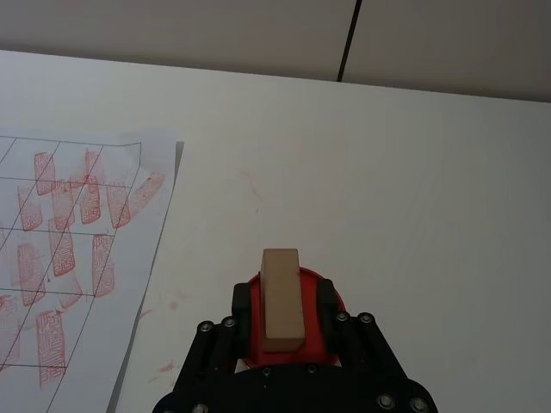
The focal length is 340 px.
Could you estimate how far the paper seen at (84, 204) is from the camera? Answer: 0.241m.
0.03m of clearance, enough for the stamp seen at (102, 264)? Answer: Yep.
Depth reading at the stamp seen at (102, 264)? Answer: 0.222m.
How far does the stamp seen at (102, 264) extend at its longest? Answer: 0.041m.
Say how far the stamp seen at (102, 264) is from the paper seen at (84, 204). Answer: 0.049m.
